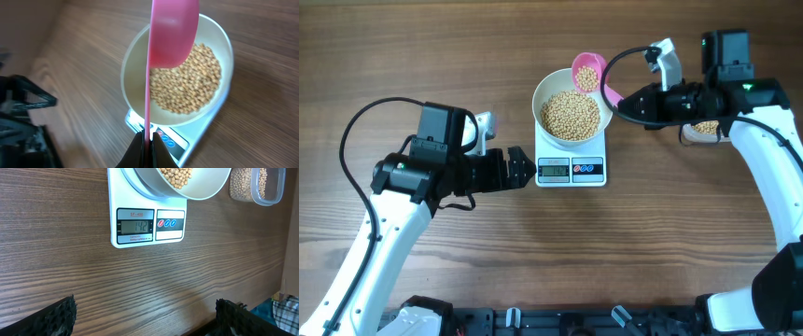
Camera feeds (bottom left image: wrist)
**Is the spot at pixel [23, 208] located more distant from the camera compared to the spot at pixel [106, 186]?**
no

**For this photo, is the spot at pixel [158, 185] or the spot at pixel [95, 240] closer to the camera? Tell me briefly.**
The spot at pixel [158, 185] is nearer the lens.

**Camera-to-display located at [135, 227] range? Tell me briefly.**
Approximately 244 mm.

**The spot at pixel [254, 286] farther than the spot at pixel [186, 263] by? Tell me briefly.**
By about 228 mm.

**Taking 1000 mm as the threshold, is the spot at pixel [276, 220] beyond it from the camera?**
no

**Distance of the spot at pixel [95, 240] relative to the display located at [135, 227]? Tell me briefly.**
I'd say 65 mm.

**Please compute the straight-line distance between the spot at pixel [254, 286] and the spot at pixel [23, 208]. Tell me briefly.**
roughly 707 mm

